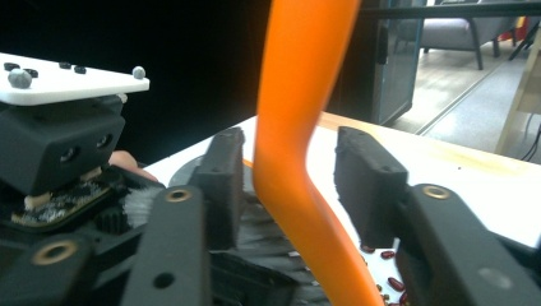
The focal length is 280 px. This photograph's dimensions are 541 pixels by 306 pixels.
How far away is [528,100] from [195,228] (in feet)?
5.30

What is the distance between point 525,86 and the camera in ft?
3.90

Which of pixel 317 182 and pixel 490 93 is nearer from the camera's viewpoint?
pixel 317 182

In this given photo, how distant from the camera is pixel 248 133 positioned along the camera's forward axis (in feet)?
1.82

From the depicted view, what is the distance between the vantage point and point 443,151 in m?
0.46

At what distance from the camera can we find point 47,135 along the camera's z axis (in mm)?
101

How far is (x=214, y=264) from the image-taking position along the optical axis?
0.11 m

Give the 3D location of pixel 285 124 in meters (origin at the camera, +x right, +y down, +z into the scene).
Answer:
(0.004, -0.008, 0.078)

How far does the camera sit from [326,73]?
0.247ft

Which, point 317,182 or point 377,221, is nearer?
point 377,221

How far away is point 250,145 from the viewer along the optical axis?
0.51m

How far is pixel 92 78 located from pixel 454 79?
10.454ft

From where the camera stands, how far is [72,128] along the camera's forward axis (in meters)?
0.11

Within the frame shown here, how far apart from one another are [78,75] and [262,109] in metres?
0.09

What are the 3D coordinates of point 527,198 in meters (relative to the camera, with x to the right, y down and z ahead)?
(0.306, 0.054, 0.327)

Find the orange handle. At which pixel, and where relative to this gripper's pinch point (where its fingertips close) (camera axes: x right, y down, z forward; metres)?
[300,126], offset (0.000, -0.014, -0.034)

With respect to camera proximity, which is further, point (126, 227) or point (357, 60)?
point (357, 60)

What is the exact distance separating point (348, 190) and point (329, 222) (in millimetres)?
12
